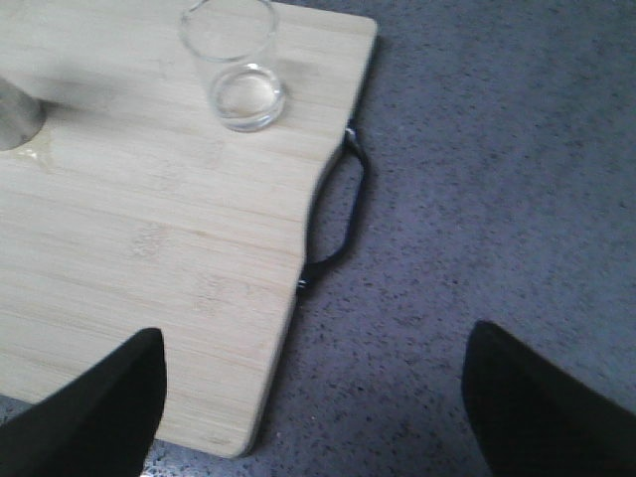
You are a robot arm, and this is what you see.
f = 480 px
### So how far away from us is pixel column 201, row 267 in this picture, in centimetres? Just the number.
25

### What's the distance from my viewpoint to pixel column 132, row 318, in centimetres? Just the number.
24

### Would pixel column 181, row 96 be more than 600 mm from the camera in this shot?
No

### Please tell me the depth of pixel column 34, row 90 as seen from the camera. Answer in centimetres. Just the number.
31

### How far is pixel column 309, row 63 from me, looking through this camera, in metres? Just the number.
0.31

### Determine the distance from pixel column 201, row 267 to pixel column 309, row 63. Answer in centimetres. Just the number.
15

